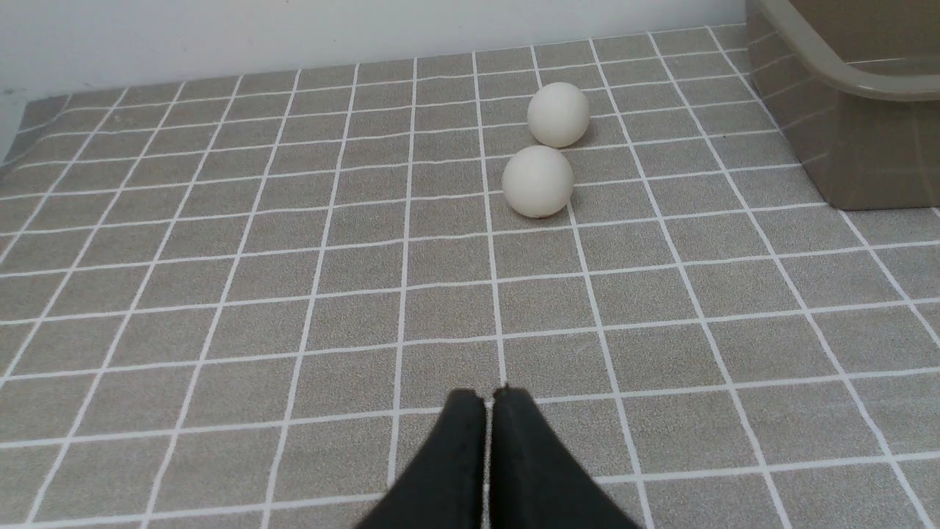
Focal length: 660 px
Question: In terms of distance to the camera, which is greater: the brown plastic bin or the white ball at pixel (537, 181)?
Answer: the white ball

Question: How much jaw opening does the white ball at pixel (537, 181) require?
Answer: 3.9 centimeters

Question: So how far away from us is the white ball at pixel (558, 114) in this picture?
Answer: 41.9 centimeters

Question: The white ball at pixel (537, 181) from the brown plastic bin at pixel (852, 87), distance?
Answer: 15.2 centimeters

